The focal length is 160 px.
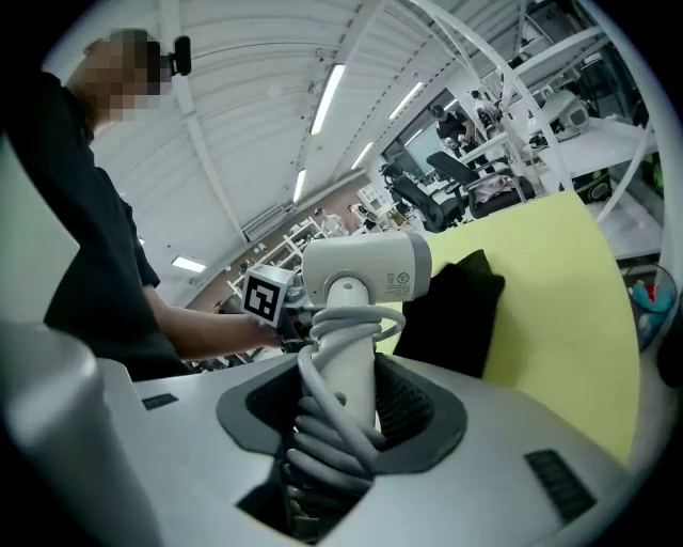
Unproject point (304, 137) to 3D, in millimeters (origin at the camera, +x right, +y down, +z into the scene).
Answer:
(-738, -2718, 2584)

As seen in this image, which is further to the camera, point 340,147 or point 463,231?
point 340,147

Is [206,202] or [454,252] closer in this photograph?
[454,252]

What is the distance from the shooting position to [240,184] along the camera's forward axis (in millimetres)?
2539

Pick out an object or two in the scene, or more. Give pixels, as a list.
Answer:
- grey rubbery cord [321,437]

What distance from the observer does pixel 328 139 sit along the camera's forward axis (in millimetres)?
3162

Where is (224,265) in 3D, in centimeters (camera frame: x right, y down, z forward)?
(-342.0, -28.6, 411.7)

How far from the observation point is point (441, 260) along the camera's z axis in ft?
1.550

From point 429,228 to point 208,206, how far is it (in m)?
3.539

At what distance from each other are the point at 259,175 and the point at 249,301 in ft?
11.803

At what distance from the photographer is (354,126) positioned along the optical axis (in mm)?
3267

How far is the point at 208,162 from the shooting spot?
1.449m

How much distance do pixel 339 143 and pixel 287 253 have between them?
3.496 meters

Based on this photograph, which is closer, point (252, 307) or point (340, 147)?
point (252, 307)

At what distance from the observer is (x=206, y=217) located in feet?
8.249

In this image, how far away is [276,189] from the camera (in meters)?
3.732

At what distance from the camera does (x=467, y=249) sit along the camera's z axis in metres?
0.403

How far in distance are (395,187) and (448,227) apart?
0.714m
